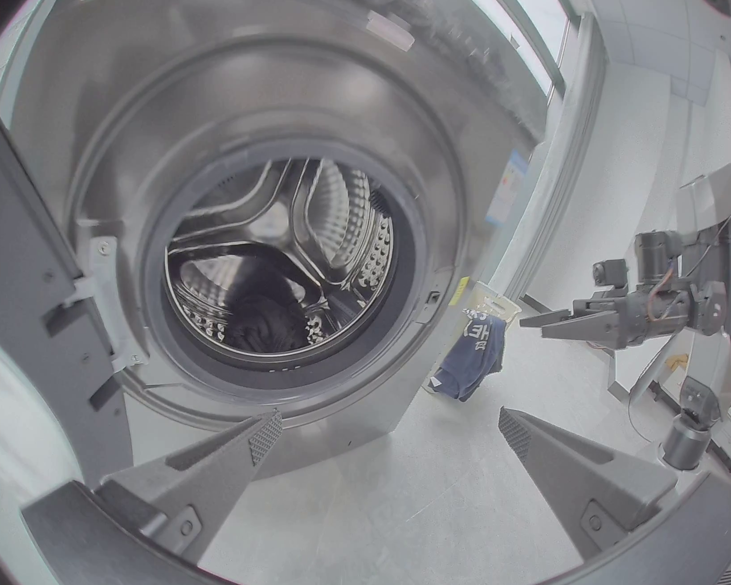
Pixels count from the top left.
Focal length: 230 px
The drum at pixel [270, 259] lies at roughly 48 centimeters from the camera.
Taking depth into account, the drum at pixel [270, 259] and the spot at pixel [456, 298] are 38 centimeters apart.
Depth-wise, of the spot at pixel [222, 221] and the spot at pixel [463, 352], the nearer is the spot at pixel [222, 221].
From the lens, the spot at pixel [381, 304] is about 37 centimeters away.
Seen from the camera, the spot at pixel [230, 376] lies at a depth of 26 centimeters.
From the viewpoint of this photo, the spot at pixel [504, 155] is 25 centimeters away.
